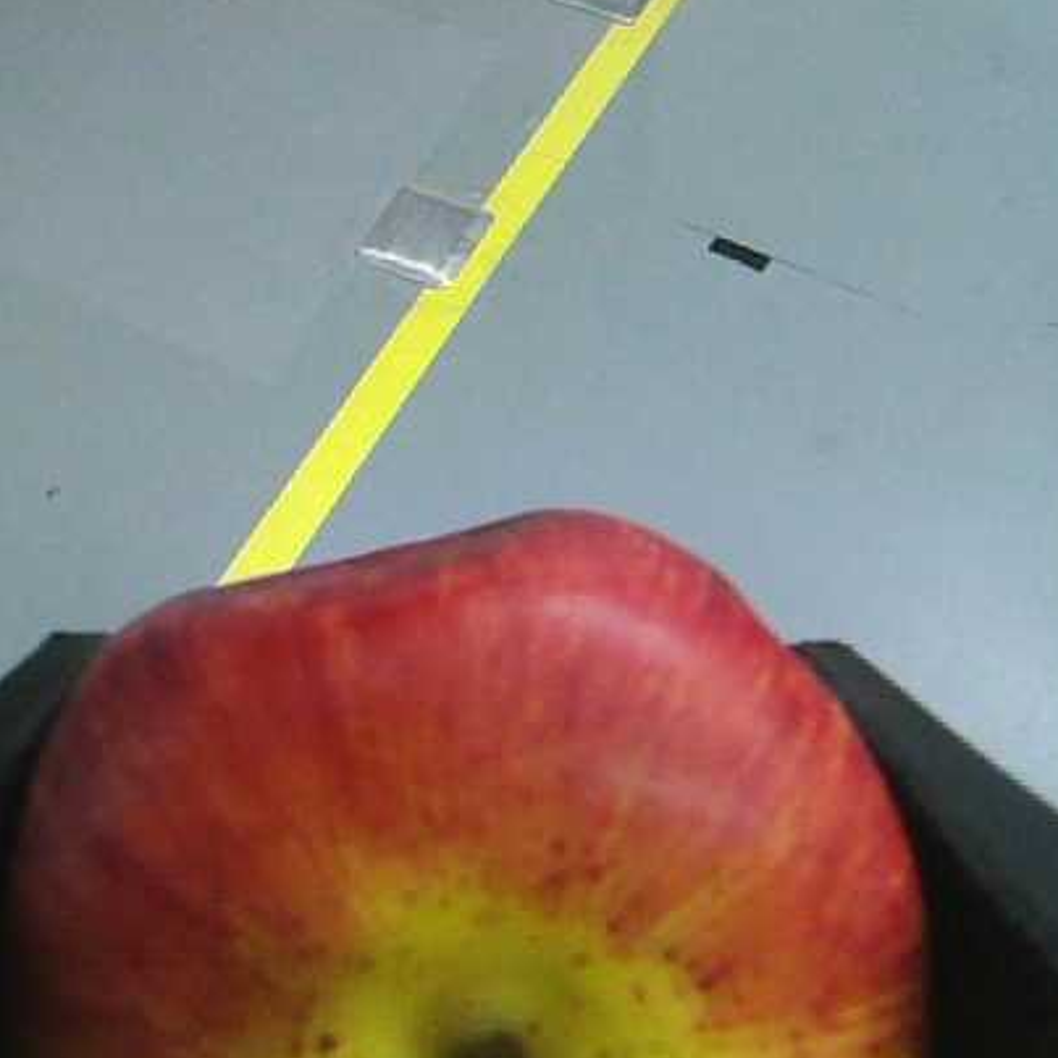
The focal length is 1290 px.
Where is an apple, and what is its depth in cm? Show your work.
Position in the image: (492, 802)
Opposite edges: (30, 795), (888, 795)
Apparent size = 888 - 30 = 858 px
Real size: about 6.2 cm
Depth = focal length * real size / apparent size = 1290 * 6.2 / 858 = 9.3 cm
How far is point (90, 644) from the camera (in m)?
0.111
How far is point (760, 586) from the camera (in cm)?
117.2
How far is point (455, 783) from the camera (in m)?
0.088
